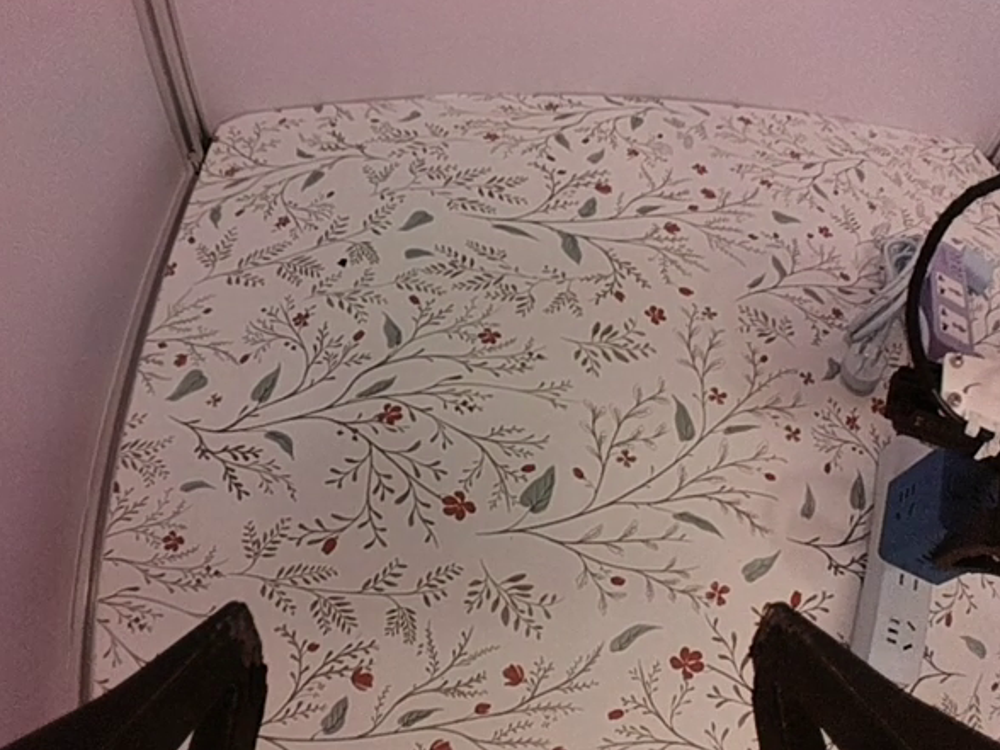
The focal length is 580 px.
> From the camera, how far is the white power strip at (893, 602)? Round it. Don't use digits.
twenty-seven centimetres
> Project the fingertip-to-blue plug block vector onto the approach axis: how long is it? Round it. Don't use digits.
fourteen centimetres
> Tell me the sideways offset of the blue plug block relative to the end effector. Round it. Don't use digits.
twenty-five centimetres right
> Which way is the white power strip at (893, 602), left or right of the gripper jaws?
right
